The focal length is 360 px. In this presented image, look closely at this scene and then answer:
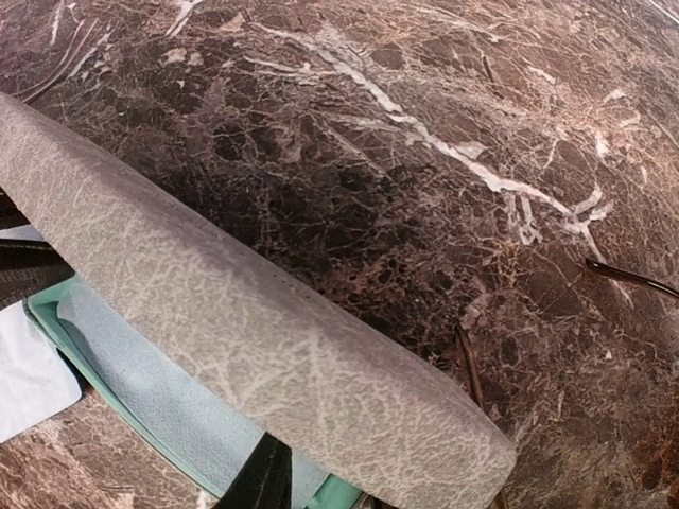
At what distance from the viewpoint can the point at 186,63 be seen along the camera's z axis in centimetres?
15.9

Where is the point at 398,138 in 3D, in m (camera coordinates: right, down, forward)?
(0.029, -0.049, 0.144)

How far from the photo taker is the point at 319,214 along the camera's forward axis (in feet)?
0.459

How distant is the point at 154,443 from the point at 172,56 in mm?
183

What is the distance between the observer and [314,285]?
0.135 metres

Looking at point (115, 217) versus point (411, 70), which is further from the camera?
point (411, 70)

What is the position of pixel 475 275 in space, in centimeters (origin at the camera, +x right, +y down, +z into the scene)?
(5.6, 0.8, 13.2)

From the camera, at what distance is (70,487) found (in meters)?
0.122

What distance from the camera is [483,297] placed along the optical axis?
13.1 cm

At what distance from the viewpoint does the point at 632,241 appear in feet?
0.428

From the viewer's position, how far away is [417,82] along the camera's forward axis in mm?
149

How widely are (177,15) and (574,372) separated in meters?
0.272

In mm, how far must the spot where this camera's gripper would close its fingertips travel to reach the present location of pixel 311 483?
40

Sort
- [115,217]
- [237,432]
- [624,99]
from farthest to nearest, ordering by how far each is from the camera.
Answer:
[624,99]
[237,432]
[115,217]

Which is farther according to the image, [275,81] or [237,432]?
[275,81]

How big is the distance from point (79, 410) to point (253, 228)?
0.119 meters

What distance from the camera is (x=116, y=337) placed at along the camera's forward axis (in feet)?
0.423

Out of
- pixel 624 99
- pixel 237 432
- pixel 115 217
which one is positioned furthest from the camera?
pixel 624 99

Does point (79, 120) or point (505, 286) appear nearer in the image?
point (505, 286)

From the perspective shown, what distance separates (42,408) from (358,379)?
6.92 inches

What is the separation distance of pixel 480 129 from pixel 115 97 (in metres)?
0.184

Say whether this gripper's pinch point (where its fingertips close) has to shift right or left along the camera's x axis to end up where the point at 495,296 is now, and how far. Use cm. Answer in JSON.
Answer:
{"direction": "right", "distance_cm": 6.4}

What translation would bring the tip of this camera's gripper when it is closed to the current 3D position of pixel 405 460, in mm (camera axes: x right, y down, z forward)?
(11, -22, -46)

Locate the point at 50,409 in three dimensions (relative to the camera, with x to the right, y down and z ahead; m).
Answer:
(-0.135, 0.075, 0.129)

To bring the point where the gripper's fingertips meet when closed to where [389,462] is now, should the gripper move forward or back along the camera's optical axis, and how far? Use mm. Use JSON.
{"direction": "back", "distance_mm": 46}

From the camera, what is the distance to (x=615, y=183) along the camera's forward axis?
136mm

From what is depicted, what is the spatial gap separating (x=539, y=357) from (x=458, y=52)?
14.4cm
